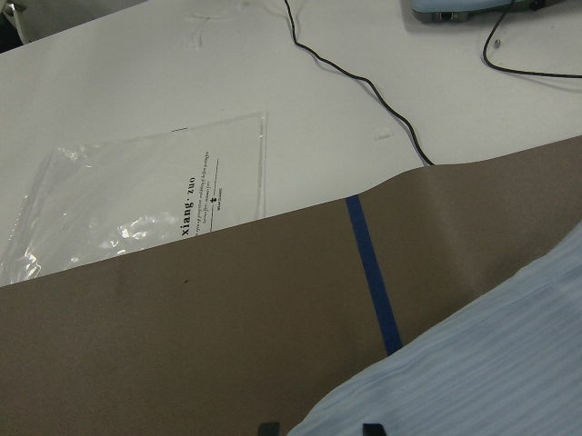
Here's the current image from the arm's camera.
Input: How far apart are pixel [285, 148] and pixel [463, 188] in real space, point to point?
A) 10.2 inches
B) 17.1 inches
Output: A)
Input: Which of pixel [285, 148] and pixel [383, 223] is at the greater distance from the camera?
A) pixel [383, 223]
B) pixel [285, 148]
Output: B)
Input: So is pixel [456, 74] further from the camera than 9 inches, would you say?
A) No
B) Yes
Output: B)
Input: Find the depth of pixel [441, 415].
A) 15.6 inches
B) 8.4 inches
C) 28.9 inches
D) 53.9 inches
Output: B)
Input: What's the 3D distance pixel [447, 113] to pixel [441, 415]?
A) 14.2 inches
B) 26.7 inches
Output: A)
